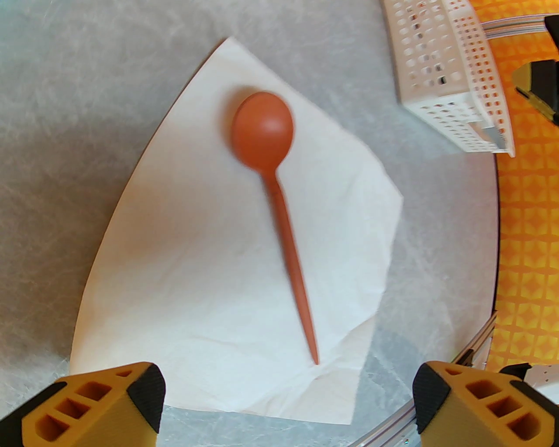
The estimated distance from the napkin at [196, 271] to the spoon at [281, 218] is 2 in.
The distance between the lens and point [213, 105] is 6 in.
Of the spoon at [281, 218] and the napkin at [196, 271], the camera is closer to the napkin.
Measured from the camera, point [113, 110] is 4 in away.
